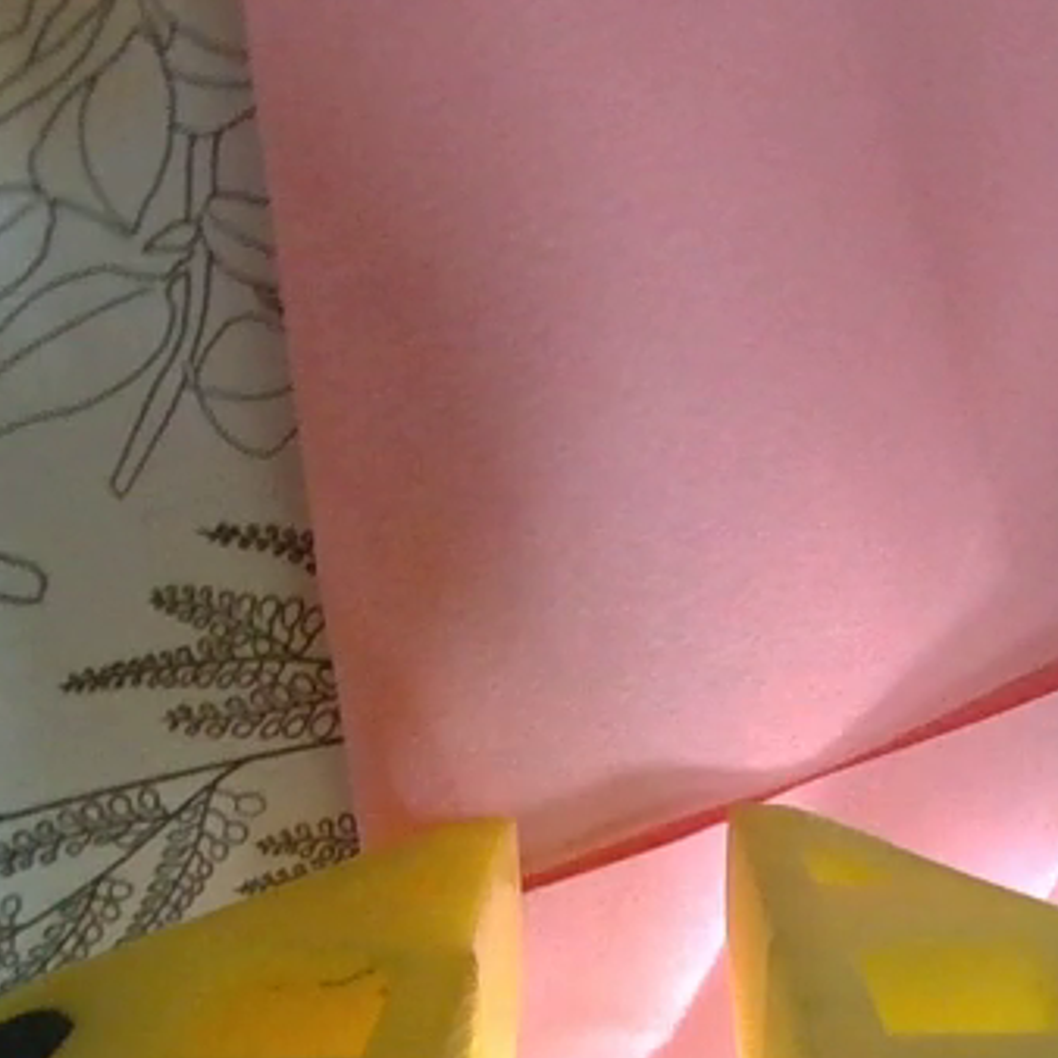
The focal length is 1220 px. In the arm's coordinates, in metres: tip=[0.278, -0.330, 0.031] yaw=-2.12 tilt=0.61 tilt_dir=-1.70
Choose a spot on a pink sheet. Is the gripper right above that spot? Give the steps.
Pink sheet: at (749, 45)
Going straight down, the gripper lands at: (567, 820)
Error right in the image ≈ 0.017 m
Error up in the image ≈ 0.062 m
Image right, in the arm's axes = (cos(yaw), sin(yaw)) = (cos(-2.12), sin(-2.12)) = (-0.522, -0.853)
Image up, in the arm's axes = (-sin(yaw), cos(yaw)) = (0.853, -0.522)
Move = error right * image right + error up * image up = 0.017 * (-0.522, -0.853) + 0.062 * (0.853, -0.522) = (0.044, -0.047) m
Target = tip + move = (0.278, -0.330) + (0.044, -0.047) = (0.322, -0.377) m
Length of the move = sqrt(0.044^2 + (-0.047)^2) = 0.064 m
Lined up (within 0.02 m)? 0.064 >= 0.02, so no
